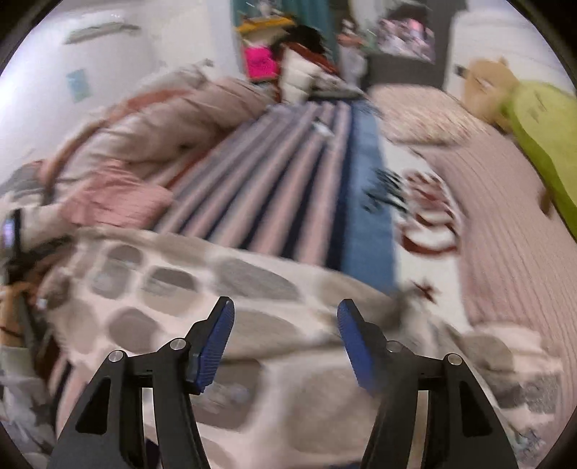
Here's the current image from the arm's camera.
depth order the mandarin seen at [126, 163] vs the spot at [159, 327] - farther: No mandarin visible
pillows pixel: [425, 112]
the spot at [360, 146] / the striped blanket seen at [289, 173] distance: 8.5 inches
